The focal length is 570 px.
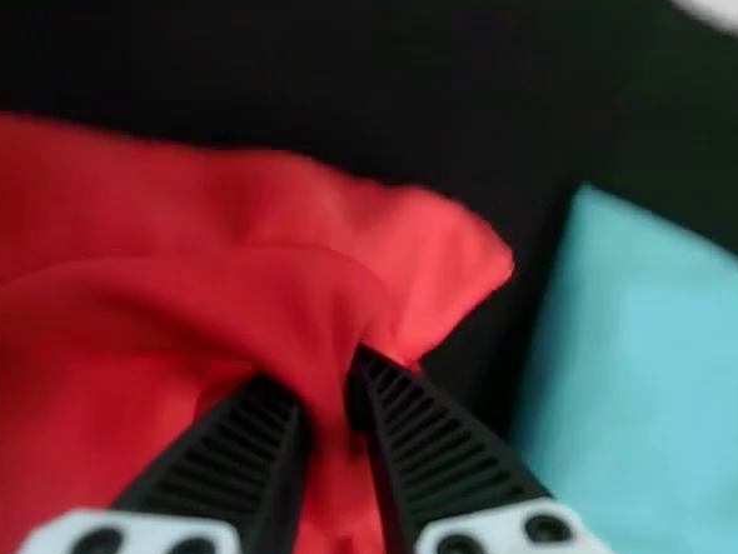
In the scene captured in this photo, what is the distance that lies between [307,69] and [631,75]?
148 millimetres

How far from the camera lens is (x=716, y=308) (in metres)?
0.22

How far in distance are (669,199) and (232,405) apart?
221mm

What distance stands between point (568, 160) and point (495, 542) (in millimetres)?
200

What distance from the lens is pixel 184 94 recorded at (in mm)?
212

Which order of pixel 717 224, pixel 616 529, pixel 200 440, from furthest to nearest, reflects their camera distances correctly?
pixel 717 224 > pixel 616 529 > pixel 200 440

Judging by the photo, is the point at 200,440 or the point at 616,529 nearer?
the point at 200,440

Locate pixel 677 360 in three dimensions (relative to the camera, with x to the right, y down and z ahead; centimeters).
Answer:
(11.1, 3.0, 20.8)

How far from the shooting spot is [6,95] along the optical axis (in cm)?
19.8

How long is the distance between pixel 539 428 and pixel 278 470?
0.413 feet

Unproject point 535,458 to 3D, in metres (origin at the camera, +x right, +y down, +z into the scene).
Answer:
(0.055, 0.060, 0.191)

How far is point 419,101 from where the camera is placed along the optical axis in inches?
9.17

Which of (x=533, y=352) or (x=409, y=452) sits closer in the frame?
(x=409, y=452)

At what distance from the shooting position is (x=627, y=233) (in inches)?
8.78

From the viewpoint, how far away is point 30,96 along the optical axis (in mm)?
200

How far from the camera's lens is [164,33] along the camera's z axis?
21.4 cm

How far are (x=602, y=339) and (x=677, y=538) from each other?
6.7cm

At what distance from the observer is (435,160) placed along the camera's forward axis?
0.754 feet

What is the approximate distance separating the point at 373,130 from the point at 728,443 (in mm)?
174

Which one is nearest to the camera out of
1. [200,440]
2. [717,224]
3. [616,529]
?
[200,440]

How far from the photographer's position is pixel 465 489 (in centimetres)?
8.6

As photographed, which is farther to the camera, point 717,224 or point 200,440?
point 717,224

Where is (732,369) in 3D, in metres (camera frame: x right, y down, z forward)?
(0.135, 0.034, 0.214)
